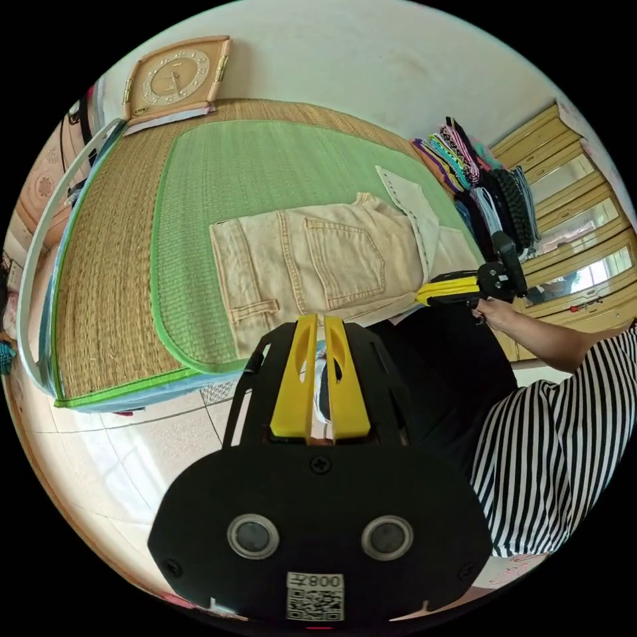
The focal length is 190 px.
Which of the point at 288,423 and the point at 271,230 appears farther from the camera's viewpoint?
the point at 271,230

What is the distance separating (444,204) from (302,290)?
0.92 m

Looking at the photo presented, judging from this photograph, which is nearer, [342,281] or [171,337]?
[171,337]

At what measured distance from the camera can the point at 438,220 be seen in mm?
615

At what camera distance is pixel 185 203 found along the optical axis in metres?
0.29

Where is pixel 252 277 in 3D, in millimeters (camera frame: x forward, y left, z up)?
(309, 124, 83)

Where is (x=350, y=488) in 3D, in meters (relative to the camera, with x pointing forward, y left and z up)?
(0.041, -0.008, -0.047)

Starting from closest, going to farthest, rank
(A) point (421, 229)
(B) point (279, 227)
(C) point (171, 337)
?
(C) point (171, 337) → (B) point (279, 227) → (A) point (421, 229)

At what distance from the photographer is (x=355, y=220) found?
39.7cm

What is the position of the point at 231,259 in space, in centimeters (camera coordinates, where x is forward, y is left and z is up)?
(30.4, 16.5, 11.7)

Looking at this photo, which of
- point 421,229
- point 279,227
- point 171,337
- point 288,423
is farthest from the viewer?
point 421,229

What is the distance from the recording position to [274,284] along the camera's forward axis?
31.7cm

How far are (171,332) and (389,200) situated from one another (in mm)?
682

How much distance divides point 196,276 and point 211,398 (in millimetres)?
736

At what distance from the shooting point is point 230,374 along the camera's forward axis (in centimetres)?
27.2

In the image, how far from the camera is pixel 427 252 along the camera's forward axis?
495 mm

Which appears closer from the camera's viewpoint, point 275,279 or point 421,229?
point 275,279

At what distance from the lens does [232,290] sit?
29.6 centimetres

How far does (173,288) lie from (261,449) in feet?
1.10

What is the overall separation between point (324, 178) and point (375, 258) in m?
0.29

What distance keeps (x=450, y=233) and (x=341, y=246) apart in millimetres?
607

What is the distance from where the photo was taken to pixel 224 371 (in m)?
0.27

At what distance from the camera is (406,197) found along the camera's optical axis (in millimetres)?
562
